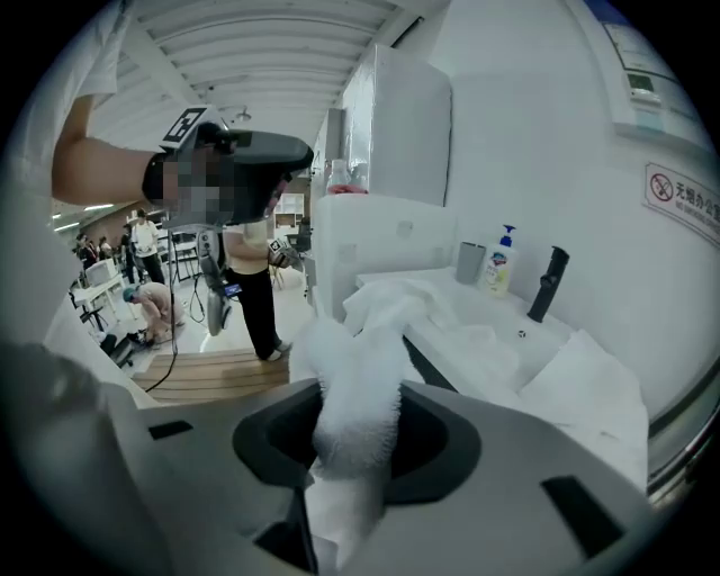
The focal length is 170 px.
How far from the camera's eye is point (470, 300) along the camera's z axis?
0.411 meters

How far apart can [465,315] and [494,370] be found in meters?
0.178

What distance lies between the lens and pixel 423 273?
0.546m

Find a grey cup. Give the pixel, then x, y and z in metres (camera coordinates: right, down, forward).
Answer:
[470, 262], at (0.335, -0.092, 0.453)

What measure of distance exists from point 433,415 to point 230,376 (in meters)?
1.550

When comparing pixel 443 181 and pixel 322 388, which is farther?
pixel 443 181

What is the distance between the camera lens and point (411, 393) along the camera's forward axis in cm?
8.2

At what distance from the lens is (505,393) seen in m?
0.160

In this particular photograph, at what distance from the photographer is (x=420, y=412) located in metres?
0.069

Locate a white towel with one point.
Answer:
[353,381]

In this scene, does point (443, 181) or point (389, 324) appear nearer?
point (389, 324)

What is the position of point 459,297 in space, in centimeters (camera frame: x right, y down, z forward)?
(27.4, 1.2, 42.5)

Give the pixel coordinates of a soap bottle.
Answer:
[501,260]

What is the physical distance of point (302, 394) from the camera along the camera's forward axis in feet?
0.259

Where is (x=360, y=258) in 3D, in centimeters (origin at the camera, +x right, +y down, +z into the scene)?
(0.2, -11.2, 53.2)

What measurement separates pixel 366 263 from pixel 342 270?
0.081 metres

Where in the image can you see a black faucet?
[548,284]

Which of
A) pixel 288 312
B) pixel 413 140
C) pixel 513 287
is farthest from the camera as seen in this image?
pixel 288 312

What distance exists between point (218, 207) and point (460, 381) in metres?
0.376

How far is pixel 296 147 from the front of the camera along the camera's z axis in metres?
0.141

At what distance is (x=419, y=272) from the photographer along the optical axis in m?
0.554
